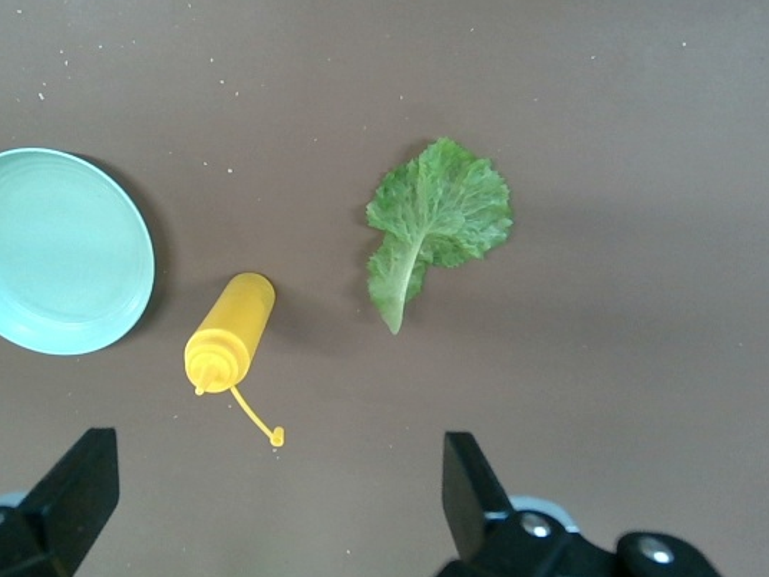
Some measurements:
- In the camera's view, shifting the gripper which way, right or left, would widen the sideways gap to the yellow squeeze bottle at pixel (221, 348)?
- Right
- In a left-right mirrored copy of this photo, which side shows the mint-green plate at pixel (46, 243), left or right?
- Right
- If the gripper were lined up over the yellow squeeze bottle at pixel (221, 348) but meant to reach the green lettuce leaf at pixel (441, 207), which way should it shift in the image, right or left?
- Right
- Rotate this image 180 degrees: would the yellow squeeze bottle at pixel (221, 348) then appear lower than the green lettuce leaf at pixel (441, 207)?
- No
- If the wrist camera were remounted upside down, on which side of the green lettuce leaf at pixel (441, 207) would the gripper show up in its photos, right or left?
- Right
